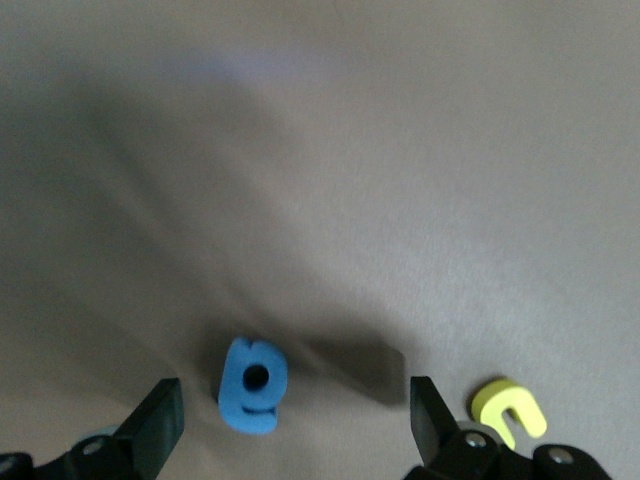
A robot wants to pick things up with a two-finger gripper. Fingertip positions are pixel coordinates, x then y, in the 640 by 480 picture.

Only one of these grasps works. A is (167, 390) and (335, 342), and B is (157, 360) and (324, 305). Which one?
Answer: A

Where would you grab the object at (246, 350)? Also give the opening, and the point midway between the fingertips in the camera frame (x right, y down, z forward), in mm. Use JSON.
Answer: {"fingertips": [[195, 374], [315, 389]], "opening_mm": 46, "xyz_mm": [-26, 54, 148]}

